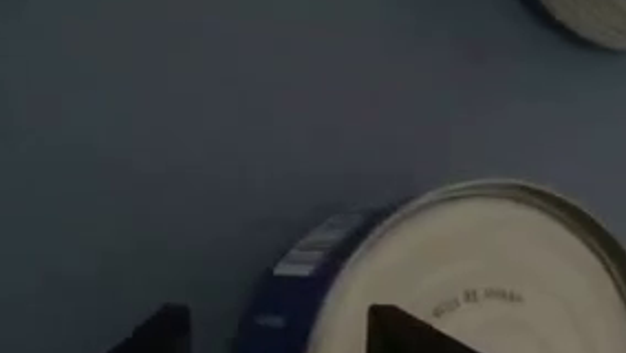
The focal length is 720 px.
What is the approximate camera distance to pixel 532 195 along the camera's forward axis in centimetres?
14.5

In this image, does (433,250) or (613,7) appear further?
(613,7)

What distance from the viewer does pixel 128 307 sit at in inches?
5.34

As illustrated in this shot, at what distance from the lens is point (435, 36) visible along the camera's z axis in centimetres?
17.9

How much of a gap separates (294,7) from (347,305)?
7.1 centimetres

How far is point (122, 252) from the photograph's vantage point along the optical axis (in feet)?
0.448

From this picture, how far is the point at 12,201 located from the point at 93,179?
0.016m

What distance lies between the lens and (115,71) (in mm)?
141

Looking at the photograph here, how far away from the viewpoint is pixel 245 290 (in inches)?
5.82

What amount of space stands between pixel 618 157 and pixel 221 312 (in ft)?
0.389

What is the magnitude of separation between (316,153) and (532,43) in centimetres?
7.0

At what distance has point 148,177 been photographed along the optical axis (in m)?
0.141

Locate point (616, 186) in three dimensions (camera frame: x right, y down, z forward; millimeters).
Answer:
(78, 3, 201)

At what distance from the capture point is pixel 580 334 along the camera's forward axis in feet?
0.479

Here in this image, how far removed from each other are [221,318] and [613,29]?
0.120 meters

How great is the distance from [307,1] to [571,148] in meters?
0.081

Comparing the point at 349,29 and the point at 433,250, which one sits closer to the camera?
the point at 433,250

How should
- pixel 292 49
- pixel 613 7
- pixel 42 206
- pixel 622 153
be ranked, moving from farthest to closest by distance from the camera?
pixel 622 153 → pixel 613 7 → pixel 292 49 → pixel 42 206

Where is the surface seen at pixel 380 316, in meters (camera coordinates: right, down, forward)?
(0.009, 0.020, 0.101)

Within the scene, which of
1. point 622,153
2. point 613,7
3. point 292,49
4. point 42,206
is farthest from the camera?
point 622,153

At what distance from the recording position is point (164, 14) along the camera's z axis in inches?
5.79

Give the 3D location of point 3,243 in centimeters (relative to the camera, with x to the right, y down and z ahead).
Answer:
(-5.8, 1.2, 12.6)

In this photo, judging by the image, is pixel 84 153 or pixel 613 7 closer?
pixel 84 153
